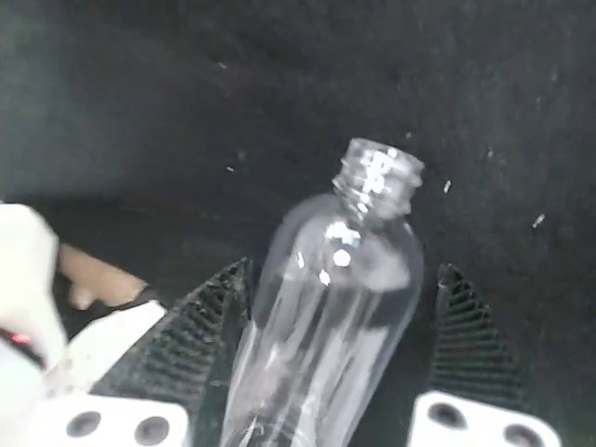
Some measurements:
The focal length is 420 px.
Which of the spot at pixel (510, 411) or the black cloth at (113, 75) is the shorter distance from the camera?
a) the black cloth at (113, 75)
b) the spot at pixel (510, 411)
b
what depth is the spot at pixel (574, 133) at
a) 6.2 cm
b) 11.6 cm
b
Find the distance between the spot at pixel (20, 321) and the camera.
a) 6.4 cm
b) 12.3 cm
b
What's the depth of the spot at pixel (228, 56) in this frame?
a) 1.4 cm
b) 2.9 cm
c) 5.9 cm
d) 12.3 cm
d
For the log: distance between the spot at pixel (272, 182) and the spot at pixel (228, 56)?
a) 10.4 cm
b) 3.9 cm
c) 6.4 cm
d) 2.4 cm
b
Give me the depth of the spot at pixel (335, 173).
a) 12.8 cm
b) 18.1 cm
a
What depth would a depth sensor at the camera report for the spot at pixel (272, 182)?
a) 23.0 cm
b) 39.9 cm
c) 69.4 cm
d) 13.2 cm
d
